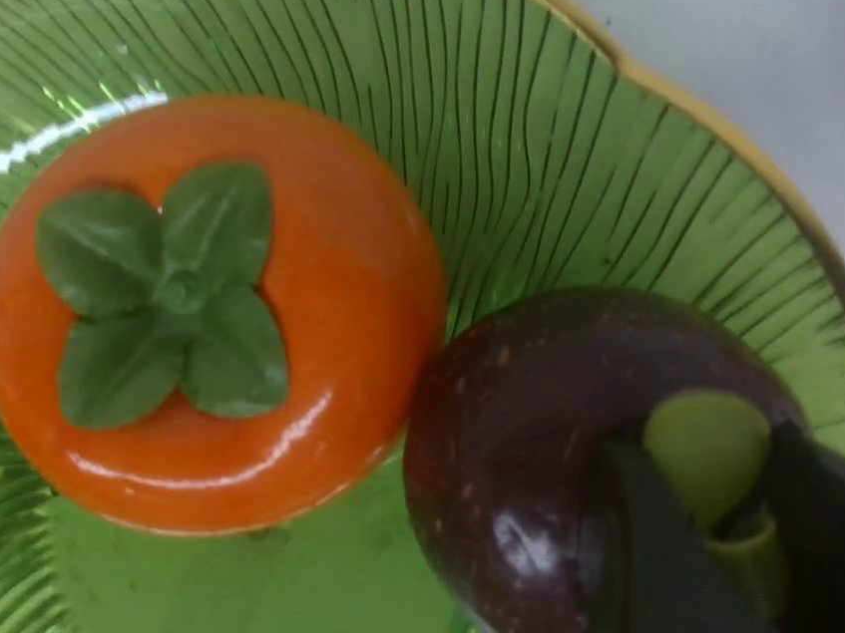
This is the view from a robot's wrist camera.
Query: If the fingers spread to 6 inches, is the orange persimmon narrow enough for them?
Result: Yes
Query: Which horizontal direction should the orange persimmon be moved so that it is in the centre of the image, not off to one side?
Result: Right
